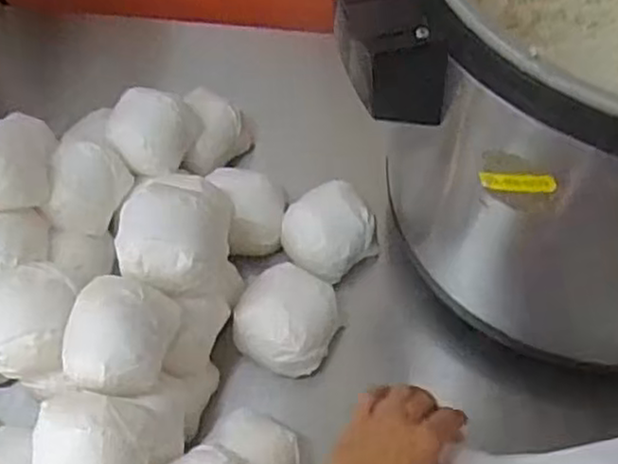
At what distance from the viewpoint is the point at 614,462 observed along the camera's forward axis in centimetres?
56.1

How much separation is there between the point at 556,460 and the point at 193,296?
320 millimetres

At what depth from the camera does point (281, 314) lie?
0.591m

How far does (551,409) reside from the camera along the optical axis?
604 millimetres

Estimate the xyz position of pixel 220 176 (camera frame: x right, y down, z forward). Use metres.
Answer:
(-0.083, -0.052, 0.674)

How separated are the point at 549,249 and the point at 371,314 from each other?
0.190 meters

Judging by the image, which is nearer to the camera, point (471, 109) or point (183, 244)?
point (471, 109)

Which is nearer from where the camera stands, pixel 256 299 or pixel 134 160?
pixel 256 299

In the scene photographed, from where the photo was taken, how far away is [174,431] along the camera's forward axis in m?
0.546

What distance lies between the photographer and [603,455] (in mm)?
567

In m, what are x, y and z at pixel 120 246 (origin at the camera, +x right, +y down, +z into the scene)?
(-0.147, 0.011, 0.563)

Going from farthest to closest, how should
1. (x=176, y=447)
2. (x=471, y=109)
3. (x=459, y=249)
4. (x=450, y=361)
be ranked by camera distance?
(x=450, y=361), (x=459, y=249), (x=176, y=447), (x=471, y=109)

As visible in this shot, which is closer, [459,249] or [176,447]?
[176,447]

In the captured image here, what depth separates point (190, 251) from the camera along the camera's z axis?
554mm

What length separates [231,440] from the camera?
54.3 cm

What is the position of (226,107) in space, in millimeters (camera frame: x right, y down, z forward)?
(-83, -126, 727)

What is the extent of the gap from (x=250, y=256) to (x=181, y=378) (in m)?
0.142

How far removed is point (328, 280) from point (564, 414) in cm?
23.1

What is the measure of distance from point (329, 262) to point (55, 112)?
592 mm

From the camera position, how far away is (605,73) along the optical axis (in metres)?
0.547

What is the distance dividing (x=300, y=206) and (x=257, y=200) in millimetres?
43

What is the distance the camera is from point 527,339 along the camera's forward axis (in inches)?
22.93

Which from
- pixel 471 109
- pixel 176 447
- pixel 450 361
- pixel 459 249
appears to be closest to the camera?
pixel 471 109
